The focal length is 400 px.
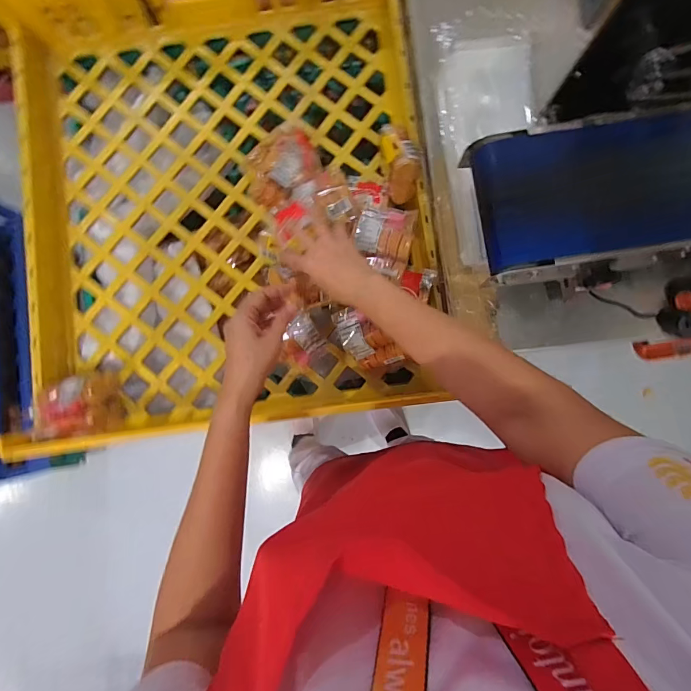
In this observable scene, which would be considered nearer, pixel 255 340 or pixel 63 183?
pixel 255 340

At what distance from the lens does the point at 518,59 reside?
20.16 inches

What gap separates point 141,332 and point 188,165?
0.314 m

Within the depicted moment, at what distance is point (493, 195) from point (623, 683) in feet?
1.354

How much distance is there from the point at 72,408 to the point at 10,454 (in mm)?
93

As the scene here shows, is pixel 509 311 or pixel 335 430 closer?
pixel 509 311

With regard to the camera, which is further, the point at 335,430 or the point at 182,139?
the point at 335,430

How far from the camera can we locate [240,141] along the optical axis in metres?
0.726

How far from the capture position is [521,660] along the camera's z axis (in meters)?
0.175

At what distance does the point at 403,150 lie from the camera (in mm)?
594

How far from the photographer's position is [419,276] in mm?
621

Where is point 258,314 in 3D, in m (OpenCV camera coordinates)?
(-0.096, -0.034, 0.437)

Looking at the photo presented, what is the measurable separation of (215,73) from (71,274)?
0.446m

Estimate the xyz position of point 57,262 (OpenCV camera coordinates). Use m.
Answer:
(-0.491, -0.141, 0.677)

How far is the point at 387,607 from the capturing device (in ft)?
0.712

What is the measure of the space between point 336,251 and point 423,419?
0.929 m

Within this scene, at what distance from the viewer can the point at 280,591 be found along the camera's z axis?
230 millimetres

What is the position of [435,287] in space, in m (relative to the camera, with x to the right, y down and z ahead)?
(0.137, -0.089, 0.609)

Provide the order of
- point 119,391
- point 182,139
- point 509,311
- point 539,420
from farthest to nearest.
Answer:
1. point 182,139
2. point 119,391
3. point 509,311
4. point 539,420

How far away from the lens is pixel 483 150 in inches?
17.11

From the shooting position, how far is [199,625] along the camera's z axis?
341 millimetres

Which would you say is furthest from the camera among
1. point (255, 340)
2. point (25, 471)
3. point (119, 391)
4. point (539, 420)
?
point (25, 471)

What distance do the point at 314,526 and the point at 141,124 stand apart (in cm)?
77.8
